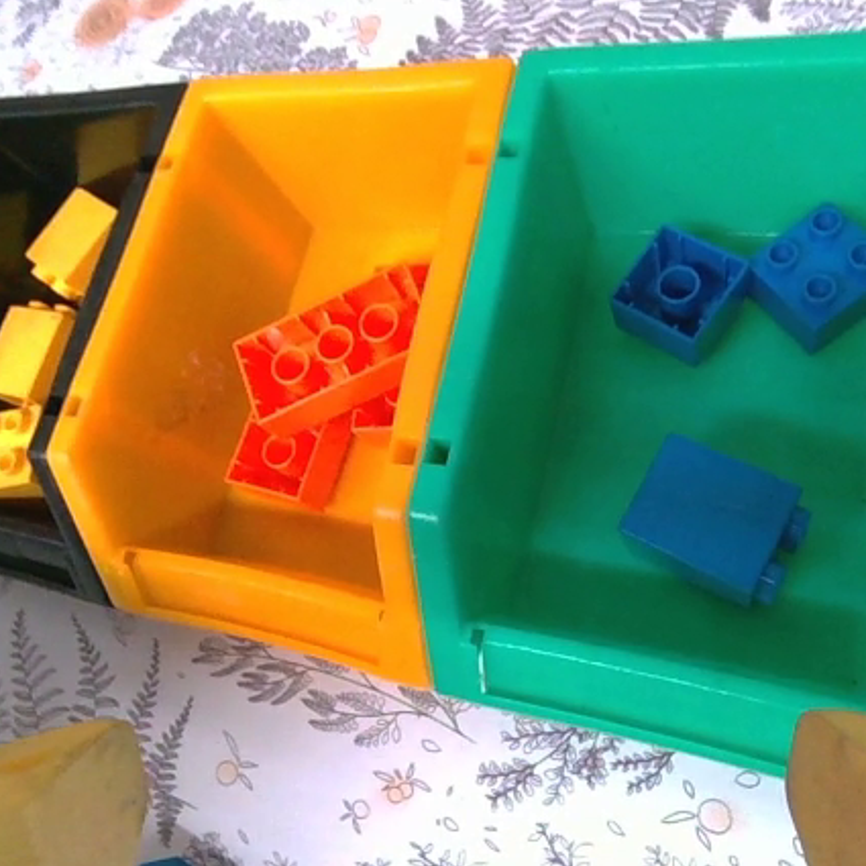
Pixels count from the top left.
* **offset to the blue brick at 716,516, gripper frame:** 6.9 cm right, 3.4 cm down, 11.4 cm forward
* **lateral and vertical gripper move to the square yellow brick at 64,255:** 16.6 cm left, 0.4 cm up
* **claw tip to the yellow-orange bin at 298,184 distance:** 25.7 cm
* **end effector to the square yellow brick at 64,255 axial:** 27.3 cm
